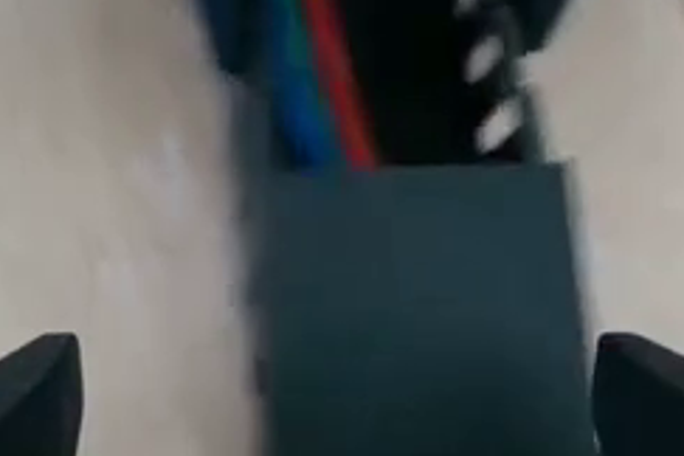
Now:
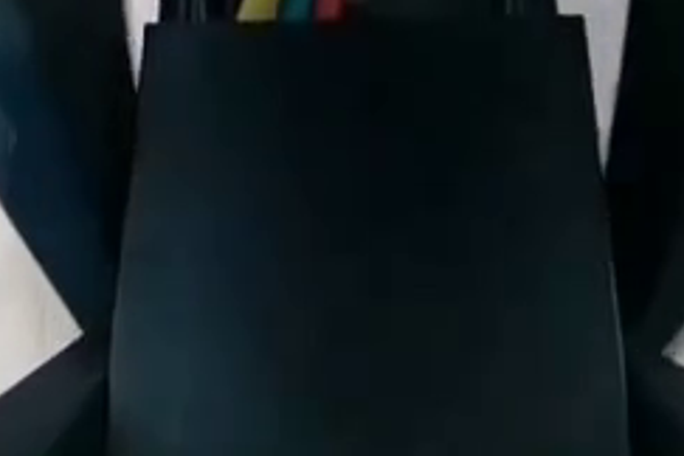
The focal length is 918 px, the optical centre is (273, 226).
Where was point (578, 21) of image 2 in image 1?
moved
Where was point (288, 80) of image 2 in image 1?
moved
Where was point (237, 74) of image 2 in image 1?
moved
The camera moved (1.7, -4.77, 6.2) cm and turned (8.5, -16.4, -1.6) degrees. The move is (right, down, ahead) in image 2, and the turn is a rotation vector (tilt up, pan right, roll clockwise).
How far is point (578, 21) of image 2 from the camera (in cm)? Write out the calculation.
In image 1: it moved, so can't triangulate
Estimated depth ≈ 9.5 cm
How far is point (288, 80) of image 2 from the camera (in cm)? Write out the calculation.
In image 1: it moved, so can't triangulate
Estimated depth ≈ 9.5 cm
